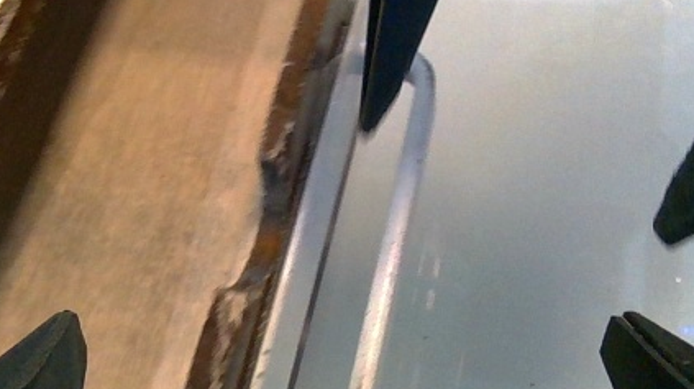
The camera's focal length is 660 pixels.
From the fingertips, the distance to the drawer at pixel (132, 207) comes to 176 millimetres.
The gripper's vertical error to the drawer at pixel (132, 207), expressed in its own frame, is 67 millimetres down.
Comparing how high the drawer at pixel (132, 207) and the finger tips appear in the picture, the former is higher.
